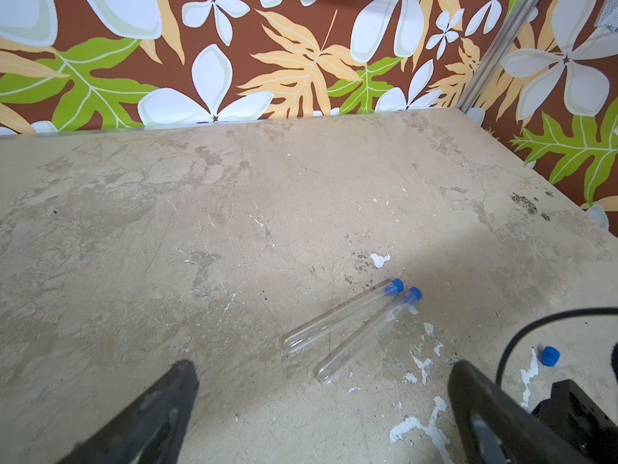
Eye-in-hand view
- What is the distance between the camera and pixel (x=440, y=367)? A rough figure will do.
- 0.28 meters
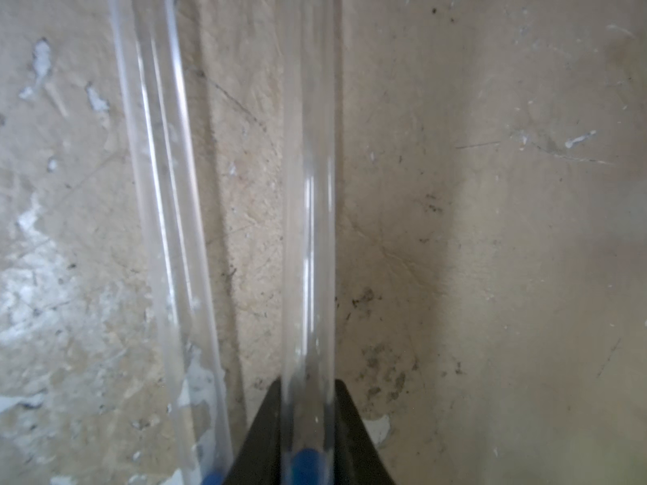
- What is the distance between the camera and pixel (x=288, y=436)? A rough figure will do.
- 0.09 meters
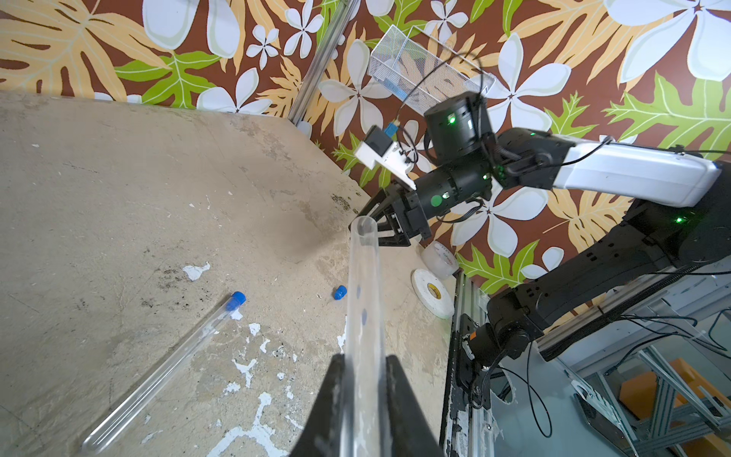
- What is the distance between the camera and pixel (x=302, y=295)? A rough figure will do.
- 0.38 meters
